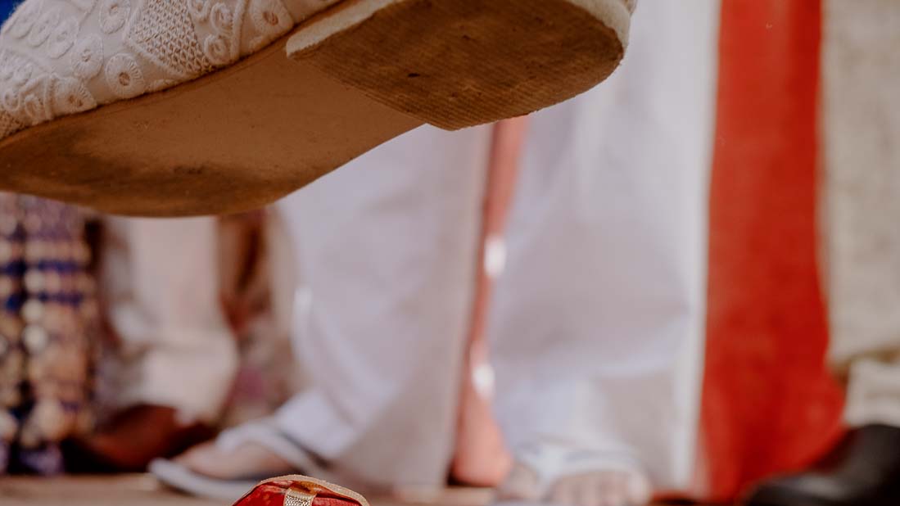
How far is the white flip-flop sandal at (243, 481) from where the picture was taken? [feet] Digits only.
4.5
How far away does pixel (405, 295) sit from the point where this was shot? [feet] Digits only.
4.5
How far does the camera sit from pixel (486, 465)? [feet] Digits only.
5.5
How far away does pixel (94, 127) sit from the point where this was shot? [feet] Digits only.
2.6
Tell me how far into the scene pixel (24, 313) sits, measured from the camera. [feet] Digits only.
5.5
